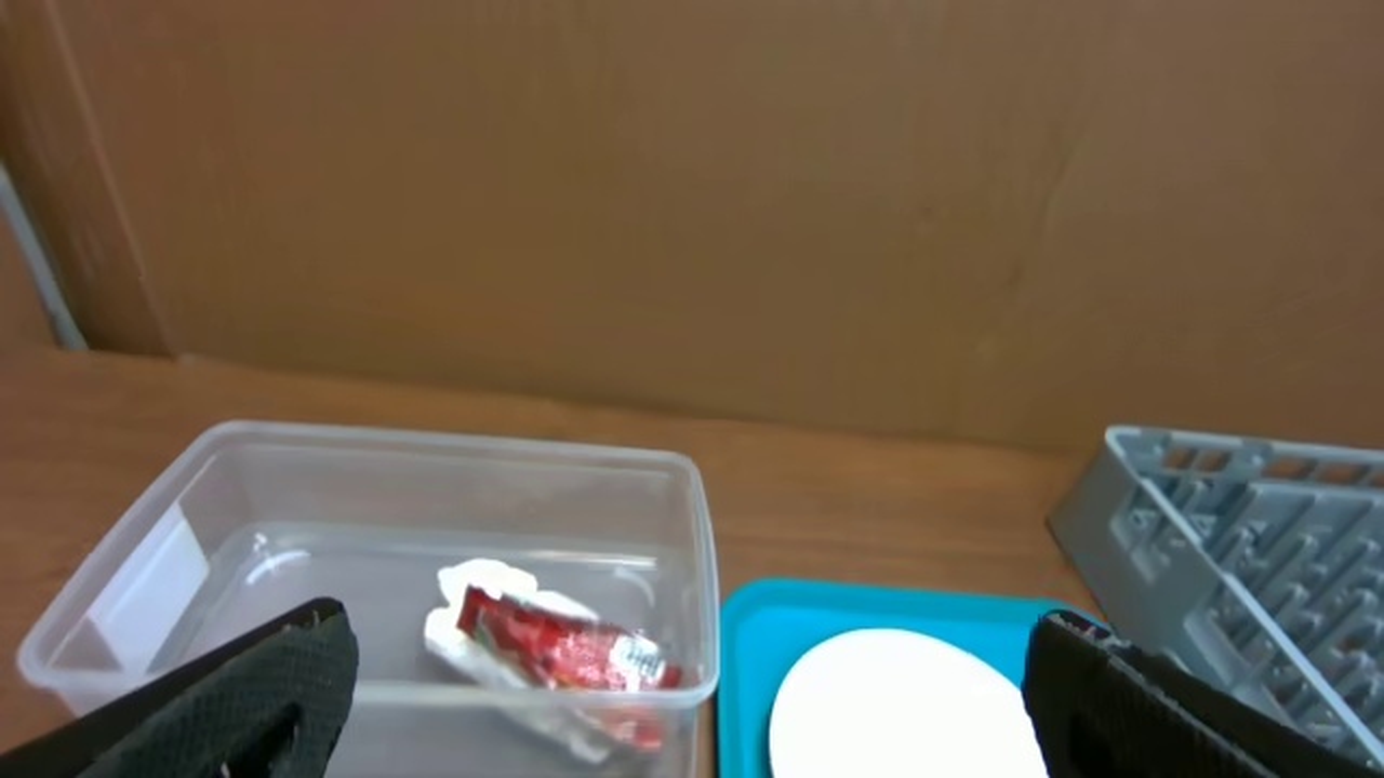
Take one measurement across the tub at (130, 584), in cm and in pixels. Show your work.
True span: about 31.6 cm
Edges: (68, 583), (717, 628)
Span in the image = sqrt((717 - 68)^2 + (628 - 583)^2) = 651 px
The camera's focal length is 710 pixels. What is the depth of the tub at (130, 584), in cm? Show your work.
Distance = focal length * true span / span in the image = 710 * 31.6 / 651 = 34.5 cm
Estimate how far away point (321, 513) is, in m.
0.482
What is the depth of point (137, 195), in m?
0.608
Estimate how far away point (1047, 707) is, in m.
0.091
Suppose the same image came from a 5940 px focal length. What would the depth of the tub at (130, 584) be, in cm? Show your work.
Distance = focal length * true span / span in the image = 5940 * 31.6 / 651 = 288.3 cm
